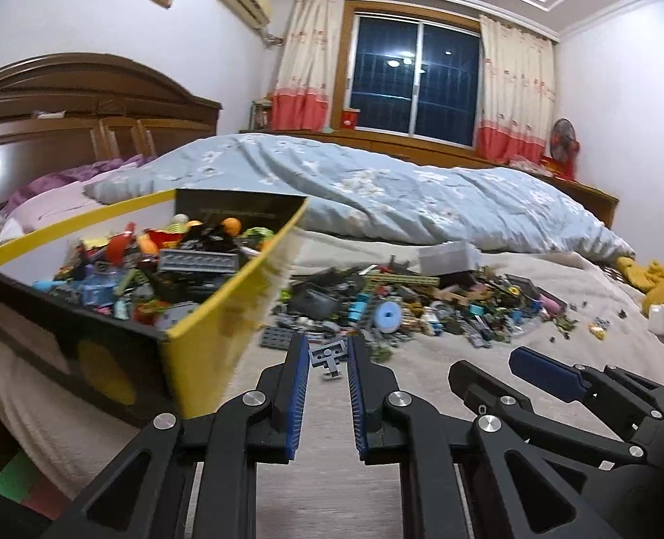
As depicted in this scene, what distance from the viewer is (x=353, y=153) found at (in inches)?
36.54

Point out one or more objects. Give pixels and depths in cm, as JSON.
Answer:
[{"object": "bed", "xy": [426, 367], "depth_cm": 25.7}]

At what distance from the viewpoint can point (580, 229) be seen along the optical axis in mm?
665

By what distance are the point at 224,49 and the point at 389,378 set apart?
8.189 feet

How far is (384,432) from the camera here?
0.07 meters

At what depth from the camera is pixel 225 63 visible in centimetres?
176.6

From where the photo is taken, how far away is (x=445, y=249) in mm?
376

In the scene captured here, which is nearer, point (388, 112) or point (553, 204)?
point (553, 204)

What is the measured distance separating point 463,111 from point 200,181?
9.259 feet

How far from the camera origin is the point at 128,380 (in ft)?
0.43

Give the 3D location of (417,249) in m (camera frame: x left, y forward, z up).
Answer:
(-0.182, 0.609, 0.043)

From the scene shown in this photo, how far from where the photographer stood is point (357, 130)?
2.62m

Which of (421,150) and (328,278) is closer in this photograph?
(328,278)

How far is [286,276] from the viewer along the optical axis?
0.42m

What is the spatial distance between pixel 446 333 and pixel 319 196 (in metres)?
0.52

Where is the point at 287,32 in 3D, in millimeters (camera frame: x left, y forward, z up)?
(444, 2211, 2373)

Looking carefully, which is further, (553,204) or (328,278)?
(553,204)

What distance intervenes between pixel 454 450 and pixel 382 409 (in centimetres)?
2.5
